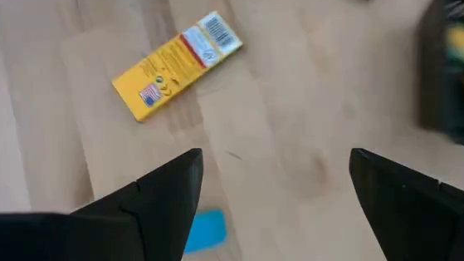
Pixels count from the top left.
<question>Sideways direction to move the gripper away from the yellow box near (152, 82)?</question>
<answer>Right</answer>
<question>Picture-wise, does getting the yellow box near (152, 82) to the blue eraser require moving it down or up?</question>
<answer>Down</answer>
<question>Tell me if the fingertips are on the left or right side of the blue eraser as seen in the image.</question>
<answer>Right</answer>
